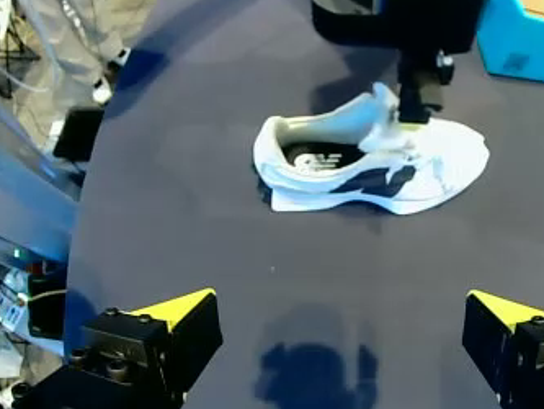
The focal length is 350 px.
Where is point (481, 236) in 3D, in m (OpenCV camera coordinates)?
(0.264, 0.047, 0.382)

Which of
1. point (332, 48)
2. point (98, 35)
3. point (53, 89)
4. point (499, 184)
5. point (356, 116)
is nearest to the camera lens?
point (356, 116)

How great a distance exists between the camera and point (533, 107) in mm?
431

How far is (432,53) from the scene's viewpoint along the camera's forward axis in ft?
0.642

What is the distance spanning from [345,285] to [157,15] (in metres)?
0.605

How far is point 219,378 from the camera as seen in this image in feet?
1.219

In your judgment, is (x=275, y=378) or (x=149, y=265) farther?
(x=149, y=265)

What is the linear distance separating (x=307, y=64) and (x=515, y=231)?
39.6cm

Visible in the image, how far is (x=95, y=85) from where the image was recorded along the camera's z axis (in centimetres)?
149.2

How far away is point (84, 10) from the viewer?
1.153 metres

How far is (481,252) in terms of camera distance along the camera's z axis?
14.79 inches

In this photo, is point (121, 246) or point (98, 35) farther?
point (98, 35)

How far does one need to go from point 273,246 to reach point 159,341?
33.7 centimetres

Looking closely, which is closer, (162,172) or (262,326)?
(262,326)

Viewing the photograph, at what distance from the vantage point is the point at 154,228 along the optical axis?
17.48 inches

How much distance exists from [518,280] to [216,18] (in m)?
0.652

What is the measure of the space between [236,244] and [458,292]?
10.97 inches

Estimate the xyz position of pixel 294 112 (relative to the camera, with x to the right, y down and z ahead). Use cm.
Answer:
(3.1, -13.0, 47.6)

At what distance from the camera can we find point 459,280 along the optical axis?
0.369 m

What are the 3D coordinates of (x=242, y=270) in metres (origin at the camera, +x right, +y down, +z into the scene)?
(-0.037, 0.080, 0.412)

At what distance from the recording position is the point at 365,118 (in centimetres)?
35.9

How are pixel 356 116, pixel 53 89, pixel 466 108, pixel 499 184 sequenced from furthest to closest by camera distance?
pixel 53 89
pixel 466 108
pixel 499 184
pixel 356 116

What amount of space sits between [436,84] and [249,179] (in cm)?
28.9
